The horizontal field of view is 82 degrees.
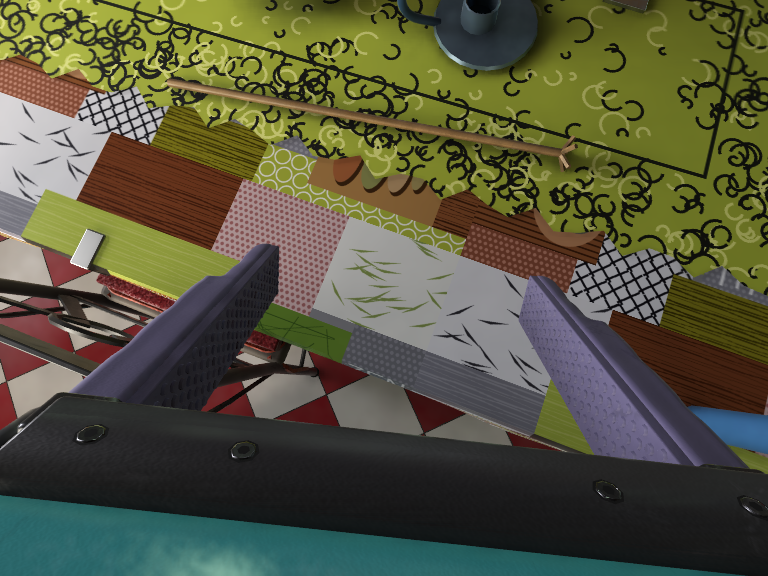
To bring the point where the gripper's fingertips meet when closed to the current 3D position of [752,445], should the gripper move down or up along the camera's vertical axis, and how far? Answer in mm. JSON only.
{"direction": "down", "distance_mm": 130}

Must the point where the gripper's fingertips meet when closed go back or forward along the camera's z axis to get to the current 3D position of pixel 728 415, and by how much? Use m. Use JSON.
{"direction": "forward", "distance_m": 0.180}

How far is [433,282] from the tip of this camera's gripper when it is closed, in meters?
0.272

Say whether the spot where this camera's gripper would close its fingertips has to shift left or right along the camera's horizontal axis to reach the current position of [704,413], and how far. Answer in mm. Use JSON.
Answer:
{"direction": "right", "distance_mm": 294}

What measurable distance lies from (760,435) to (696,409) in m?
0.084

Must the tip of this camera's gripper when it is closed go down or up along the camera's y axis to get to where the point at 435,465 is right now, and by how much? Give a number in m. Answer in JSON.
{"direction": "down", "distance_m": 0.031}

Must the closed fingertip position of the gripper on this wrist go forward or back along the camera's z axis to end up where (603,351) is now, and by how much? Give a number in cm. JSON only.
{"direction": "back", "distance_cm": 6.9}

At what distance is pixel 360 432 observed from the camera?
0.077 metres

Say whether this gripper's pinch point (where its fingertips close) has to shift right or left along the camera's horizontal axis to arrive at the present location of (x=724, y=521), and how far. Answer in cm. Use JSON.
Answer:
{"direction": "right", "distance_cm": 4.4}

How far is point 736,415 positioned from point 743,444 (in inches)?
0.95

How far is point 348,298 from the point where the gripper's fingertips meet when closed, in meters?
0.271

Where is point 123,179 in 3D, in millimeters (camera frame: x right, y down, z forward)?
(-299, -124, 505)

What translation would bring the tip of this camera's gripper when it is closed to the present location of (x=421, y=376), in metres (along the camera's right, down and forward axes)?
(0.031, 0.094, 0.251)

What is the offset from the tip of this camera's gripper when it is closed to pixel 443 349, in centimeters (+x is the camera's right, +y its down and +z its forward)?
(5.4, 6.7, 25.5)

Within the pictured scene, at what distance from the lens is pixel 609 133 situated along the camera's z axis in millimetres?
500

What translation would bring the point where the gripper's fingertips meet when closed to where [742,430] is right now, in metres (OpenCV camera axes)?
(0.289, 0.120, 0.157)

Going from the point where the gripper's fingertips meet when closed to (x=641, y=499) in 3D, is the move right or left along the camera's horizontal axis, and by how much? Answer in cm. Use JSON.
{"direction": "right", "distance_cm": 3.2}

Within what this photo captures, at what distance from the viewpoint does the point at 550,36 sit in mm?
523

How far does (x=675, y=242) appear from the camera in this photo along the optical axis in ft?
1.563

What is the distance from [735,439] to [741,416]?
2.0 cm
